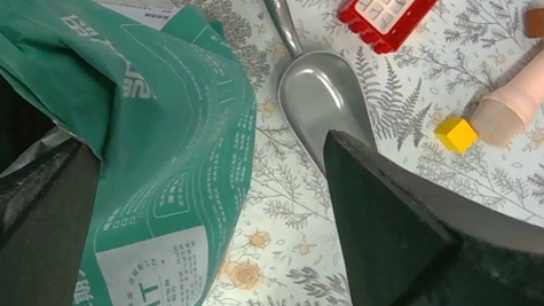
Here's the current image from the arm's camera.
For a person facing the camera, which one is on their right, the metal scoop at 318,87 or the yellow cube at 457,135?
The metal scoop
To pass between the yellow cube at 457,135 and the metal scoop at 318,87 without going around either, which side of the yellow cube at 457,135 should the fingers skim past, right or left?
Left
